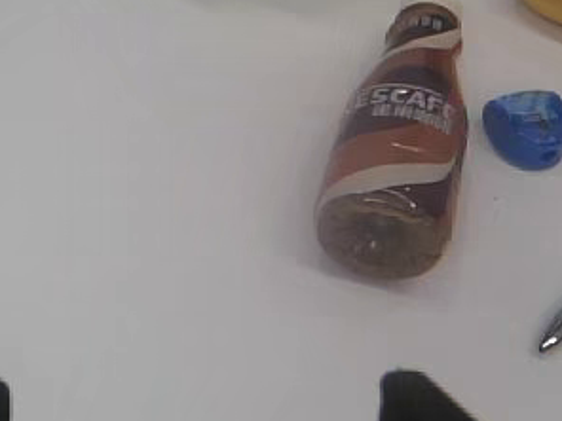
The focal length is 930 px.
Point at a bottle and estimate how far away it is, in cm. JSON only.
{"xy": [393, 141], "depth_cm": 39.2}
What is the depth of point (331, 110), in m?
0.484
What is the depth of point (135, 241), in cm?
43.4
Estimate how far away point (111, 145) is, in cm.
47.2
